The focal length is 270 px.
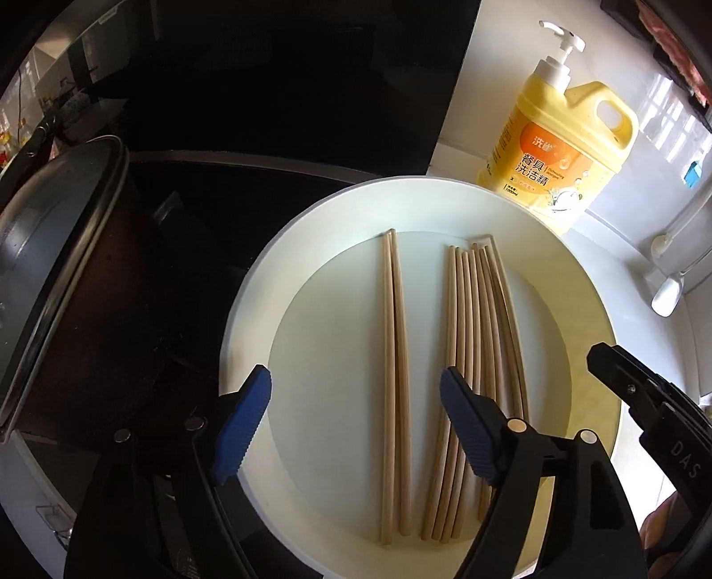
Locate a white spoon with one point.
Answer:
(666, 294)

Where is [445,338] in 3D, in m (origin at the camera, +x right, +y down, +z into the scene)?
(0.067, 0.031, 0.196)

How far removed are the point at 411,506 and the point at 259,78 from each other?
39.7cm

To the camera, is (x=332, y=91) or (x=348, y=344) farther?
(x=332, y=91)

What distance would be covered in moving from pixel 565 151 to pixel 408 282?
20.7cm

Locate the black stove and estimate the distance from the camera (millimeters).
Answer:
(231,196), 276 millimeters

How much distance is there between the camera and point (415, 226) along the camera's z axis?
230 mm

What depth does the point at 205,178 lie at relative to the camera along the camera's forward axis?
0.29 m

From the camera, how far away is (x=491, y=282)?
0.720ft

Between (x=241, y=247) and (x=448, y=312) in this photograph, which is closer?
(x=448, y=312)

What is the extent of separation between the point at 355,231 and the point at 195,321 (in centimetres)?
13.7

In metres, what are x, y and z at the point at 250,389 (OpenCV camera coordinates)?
(-0.039, 0.033, 0.091)

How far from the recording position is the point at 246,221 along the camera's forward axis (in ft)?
0.85

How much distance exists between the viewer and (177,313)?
5.66 inches

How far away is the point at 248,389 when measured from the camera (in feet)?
0.30

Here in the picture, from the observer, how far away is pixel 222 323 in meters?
0.17

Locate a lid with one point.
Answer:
(54, 268)

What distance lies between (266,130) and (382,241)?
19.8 cm

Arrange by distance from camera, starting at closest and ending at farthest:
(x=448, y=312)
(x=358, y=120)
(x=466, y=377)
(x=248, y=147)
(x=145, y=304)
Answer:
(x=145, y=304)
(x=466, y=377)
(x=448, y=312)
(x=358, y=120)
(x=248, y=147)

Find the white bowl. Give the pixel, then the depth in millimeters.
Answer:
[250,312], 142 millimeters

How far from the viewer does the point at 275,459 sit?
0.14m
